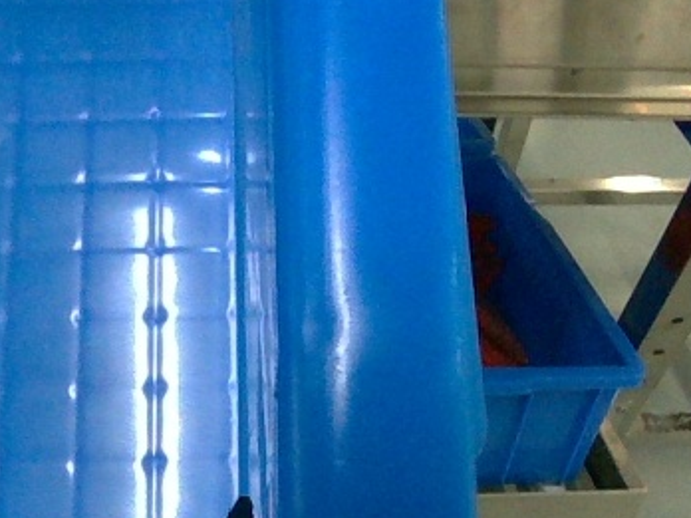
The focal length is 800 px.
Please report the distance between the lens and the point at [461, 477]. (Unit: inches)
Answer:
About 3 inches.
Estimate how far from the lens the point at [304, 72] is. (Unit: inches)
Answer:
About 3 inches.
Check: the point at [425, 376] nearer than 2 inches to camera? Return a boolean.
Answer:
False
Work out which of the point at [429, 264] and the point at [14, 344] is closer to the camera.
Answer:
The point at [429, 264].
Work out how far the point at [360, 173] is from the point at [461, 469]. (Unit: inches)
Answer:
About 1 inch.
